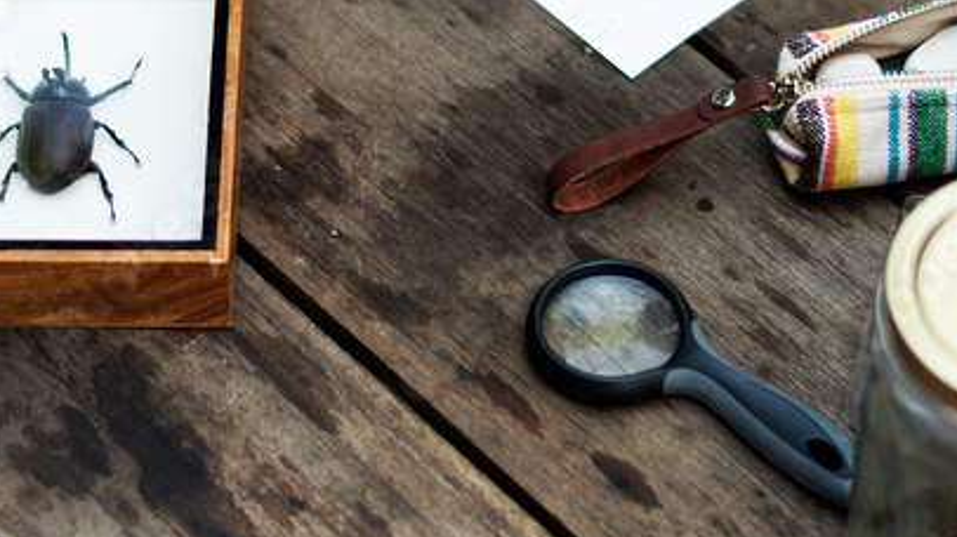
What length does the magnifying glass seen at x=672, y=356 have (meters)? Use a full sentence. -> The span of the magnifying glass seen at x=672, y=356 along its longest direction is 0.115 meters.
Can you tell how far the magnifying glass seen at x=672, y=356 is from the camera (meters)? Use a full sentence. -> Seen from the camera, the magnifying glass seen at x=672, y=356 lies at a depth of 0.922 meters.
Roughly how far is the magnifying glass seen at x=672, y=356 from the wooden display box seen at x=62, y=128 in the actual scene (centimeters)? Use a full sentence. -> Taking depth into account, the magnifying glass seen at x=672, y=356 and the wooden display box seen at x=62, y=128 are 20.9 centimeters apart.
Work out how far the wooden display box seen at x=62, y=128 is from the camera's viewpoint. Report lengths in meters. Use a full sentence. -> Looking through the camera, the wooden display box seen at x=62, y=128 is about 0.941 meters away.
